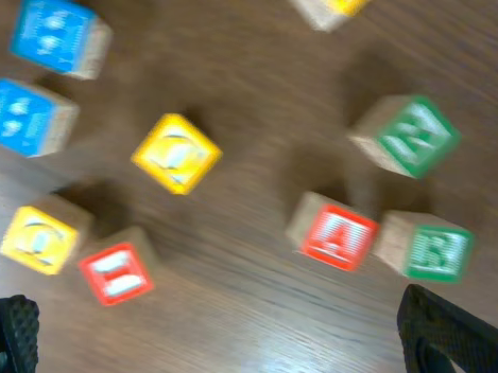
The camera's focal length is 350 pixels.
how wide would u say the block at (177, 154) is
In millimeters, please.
34 mm
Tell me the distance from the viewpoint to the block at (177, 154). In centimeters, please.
17.2 cm
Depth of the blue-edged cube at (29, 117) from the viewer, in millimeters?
169 mm
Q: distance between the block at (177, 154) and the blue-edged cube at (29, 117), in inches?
3.0 in
